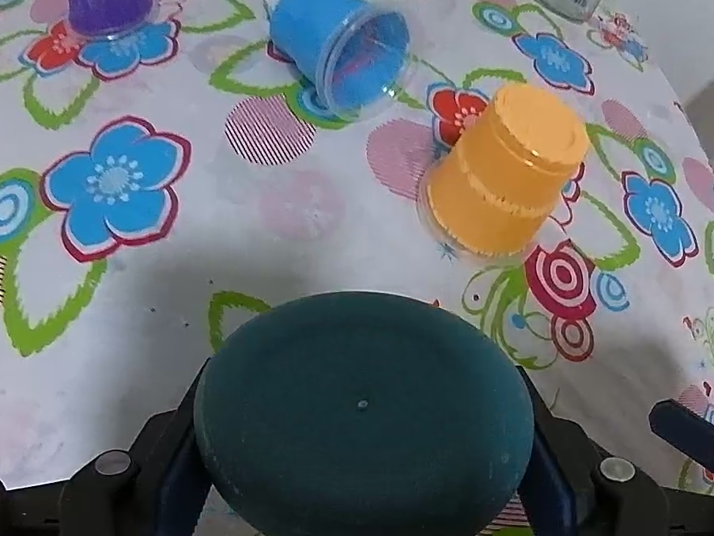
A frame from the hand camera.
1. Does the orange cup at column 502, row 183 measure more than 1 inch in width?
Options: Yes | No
Yes
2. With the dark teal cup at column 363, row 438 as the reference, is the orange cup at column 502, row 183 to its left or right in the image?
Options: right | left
right
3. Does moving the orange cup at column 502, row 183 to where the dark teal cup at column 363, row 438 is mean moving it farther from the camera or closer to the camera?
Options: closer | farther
closer
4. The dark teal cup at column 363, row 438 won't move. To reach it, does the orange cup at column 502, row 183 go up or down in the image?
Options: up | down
down
